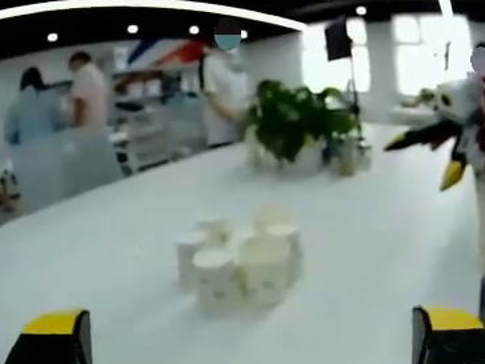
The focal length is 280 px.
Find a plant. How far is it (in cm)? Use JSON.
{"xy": [288, 118], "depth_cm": 81.4}
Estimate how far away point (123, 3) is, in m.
2.895
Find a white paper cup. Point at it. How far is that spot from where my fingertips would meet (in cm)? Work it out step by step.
Where the fingertips would meet: pixel (239, 301), depth ~ 12.4 cm
White paper cup: pixel (216, 282), depth ~ 36.2 cm
Forward = object depth - fingertip depth = 36.2 - 12.4 = 23.8 cm
Right of the fingertips ~ -3.5 cm
Down from the fingertips ~ 6.9 cm
Straight-line distance = sqrt(forward**2 + right**2 + down**2) = sqrt(23.8**2 + (-3.5)**2 + 6.9**2) = 25.0 cm
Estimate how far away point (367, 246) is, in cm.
50.2
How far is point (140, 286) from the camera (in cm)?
45.5
